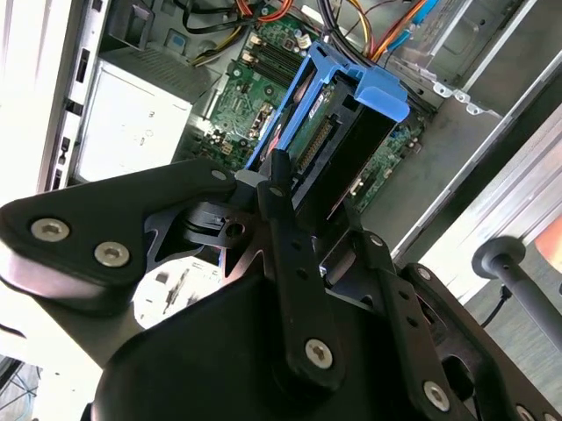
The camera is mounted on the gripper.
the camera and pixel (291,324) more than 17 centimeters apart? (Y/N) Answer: N
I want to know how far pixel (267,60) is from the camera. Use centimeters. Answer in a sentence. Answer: From where the picture was taken, pixel (267,60) is about 40.0 centimeters away.
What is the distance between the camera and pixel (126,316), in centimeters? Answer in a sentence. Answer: Relative to the camera, pixel (126,316) sits at a depth of 6.9 centimeters.
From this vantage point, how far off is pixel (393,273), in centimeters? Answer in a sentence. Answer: The distance from the camera to pixel (393,273) is 10.9 centimeters.
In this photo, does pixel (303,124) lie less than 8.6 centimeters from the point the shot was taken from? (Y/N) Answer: N
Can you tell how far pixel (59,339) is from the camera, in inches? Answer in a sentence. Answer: Pixel (59,339) sits 2.5 inches from the camera.
